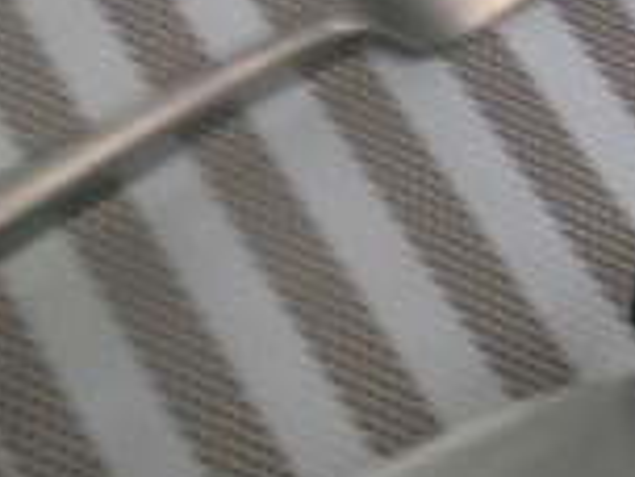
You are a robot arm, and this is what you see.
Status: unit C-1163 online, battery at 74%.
[request] How far is the spot at pixel x=444, y=73 to the spot at x=348, y=27? A rough figure will do.
[reply] approximately 2 cm
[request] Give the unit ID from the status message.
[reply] C-1163
[request] depth from camera for the spot at pixel x=206, y=449
A rough figure will do.
[reply] approximately 13 cm
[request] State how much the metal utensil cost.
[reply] I can't tell its price from a photo.
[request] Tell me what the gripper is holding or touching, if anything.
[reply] Nothing that can be seen.
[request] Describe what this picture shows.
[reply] A slightly blurry close-up shows a metal utensil lying across a brown and white striped woven surface, with the edge of a pale, smooth object at the bottom right.
